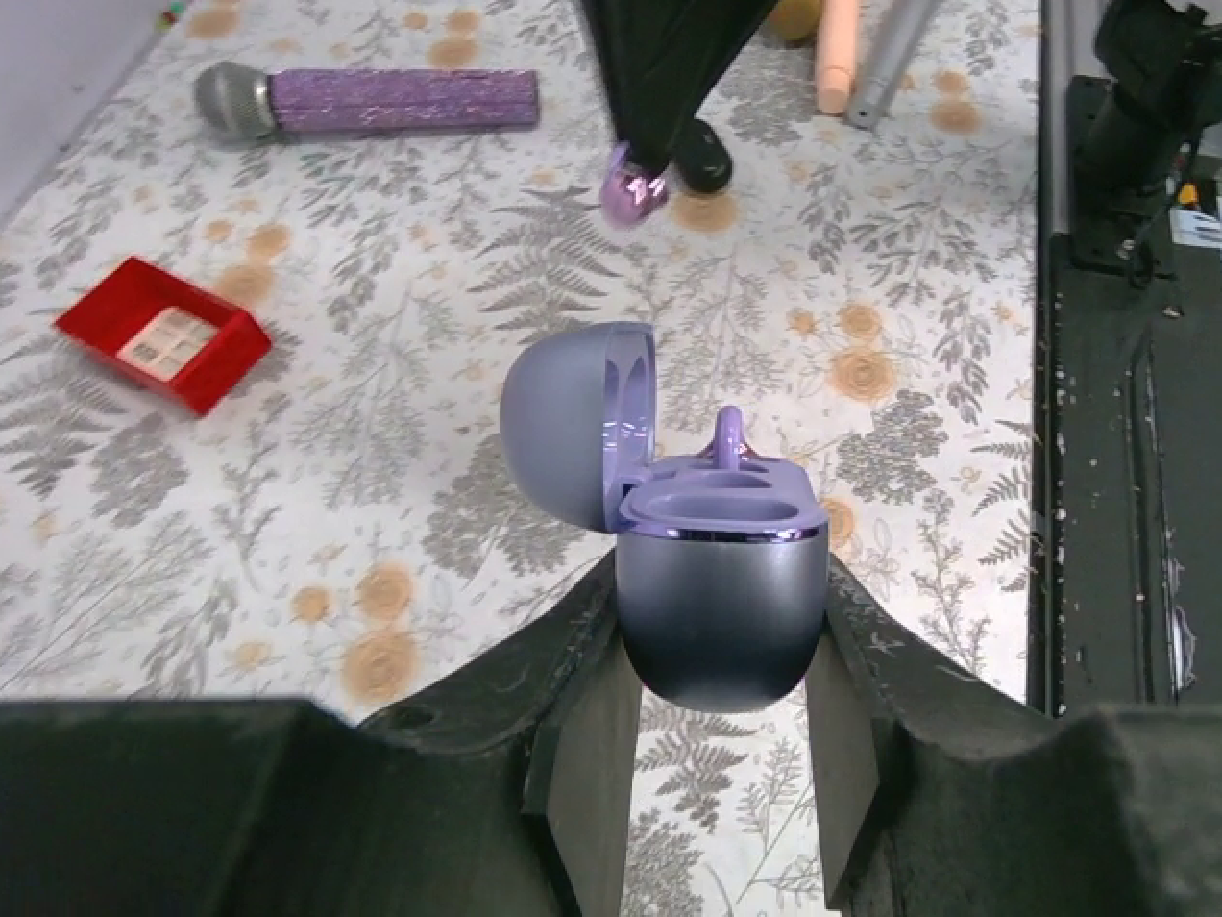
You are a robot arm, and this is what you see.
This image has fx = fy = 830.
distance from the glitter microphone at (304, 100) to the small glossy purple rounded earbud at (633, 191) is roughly 44.5 centimetres
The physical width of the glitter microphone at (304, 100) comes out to 4.2 centimetres.
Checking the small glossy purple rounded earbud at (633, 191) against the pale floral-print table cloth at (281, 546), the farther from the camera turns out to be the pale floral-print table cloth.
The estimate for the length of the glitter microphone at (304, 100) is 23.5 centimetres.
